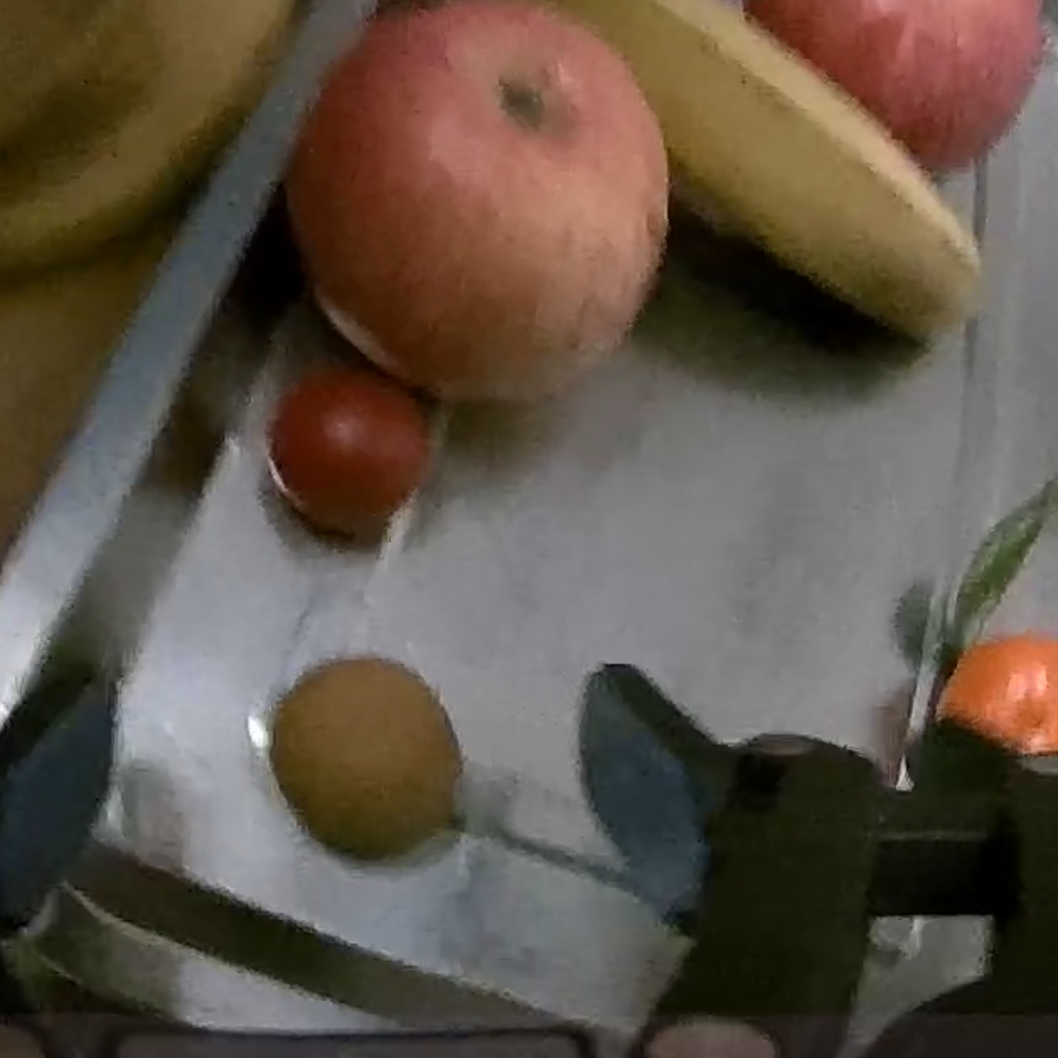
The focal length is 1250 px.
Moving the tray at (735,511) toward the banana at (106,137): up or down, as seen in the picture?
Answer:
up
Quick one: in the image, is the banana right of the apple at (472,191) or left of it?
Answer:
left
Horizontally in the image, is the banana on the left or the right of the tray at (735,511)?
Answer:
left
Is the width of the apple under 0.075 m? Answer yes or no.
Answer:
yes
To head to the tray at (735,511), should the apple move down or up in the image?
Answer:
down
